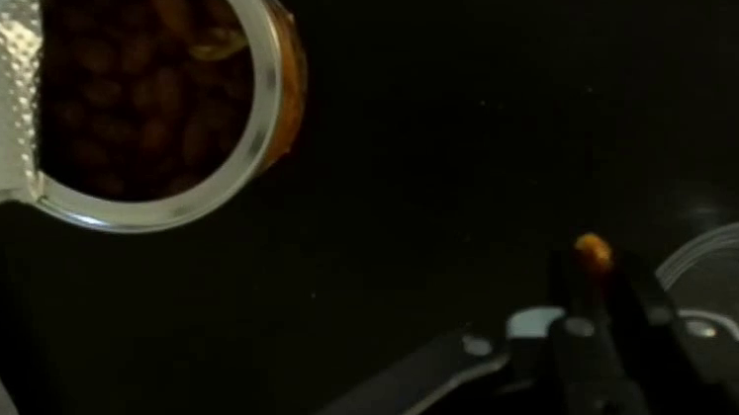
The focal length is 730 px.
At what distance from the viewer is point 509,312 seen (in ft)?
0.895

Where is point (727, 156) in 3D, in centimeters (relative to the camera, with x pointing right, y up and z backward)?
(13.5, 1.9, -26.0)

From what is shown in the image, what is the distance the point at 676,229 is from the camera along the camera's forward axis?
266 millimetres

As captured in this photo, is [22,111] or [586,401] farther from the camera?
[22,111]

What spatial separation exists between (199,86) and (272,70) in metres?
0.034

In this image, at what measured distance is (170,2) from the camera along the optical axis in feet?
0.701

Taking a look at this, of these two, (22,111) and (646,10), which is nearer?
(22,111)

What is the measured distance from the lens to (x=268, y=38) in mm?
196

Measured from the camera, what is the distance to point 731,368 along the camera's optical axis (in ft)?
0.354

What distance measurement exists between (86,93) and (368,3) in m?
0.096

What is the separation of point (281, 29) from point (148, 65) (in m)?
0.041

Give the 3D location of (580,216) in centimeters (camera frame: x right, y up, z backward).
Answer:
(7.9, -0.3, -26.6)

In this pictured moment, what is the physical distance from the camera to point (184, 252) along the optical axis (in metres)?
0.275

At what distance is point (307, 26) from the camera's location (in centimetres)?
25.9

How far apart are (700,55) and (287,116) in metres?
0.153

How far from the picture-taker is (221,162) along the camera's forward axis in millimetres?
226

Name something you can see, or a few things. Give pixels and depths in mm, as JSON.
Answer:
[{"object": "black rectangular table", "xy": [438, 71], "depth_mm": 260}]
